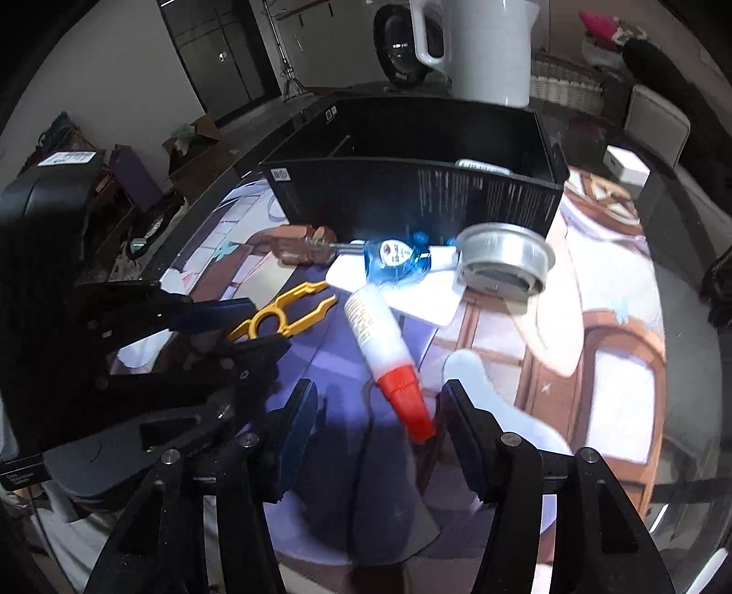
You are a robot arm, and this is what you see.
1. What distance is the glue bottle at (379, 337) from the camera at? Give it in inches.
It's 5.3 in away.
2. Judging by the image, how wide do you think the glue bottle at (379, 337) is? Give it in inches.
Somewhere near 0.8 in.
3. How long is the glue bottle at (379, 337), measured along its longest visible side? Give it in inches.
That's around 3.3 in.
